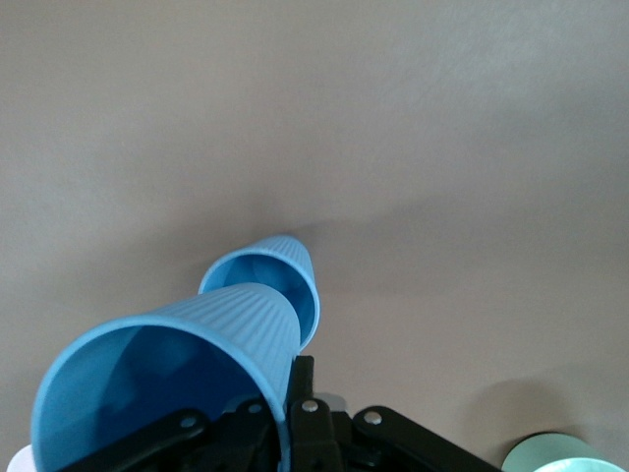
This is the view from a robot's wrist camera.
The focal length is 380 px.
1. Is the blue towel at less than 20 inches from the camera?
Not in the image.
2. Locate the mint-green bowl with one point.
x=570, y=455
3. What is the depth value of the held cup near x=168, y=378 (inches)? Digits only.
7.2
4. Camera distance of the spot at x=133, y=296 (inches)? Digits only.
14.7
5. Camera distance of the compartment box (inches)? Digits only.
Compartment box not found.
